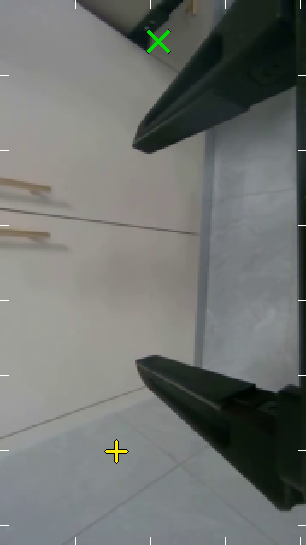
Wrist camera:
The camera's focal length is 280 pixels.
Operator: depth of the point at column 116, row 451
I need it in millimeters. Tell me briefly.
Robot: Around 496 mm.
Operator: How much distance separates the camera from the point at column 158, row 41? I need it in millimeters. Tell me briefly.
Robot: The depth is 604 mm.
